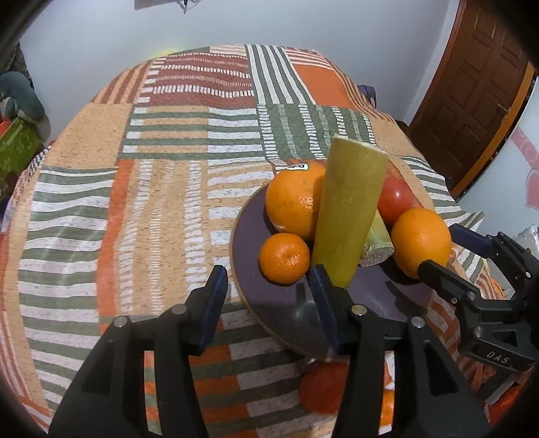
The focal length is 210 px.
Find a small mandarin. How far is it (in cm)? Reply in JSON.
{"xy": [284, 258], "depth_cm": 14.0}
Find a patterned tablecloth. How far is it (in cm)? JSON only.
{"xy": [152, 202], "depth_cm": 19.3}
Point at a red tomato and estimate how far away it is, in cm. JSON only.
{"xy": [394, 199], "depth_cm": 17.0}
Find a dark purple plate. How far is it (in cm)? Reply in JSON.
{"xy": [286, 310], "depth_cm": 13.9}
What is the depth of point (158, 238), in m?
0.167
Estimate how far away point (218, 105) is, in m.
0.287
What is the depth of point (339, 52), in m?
0.978
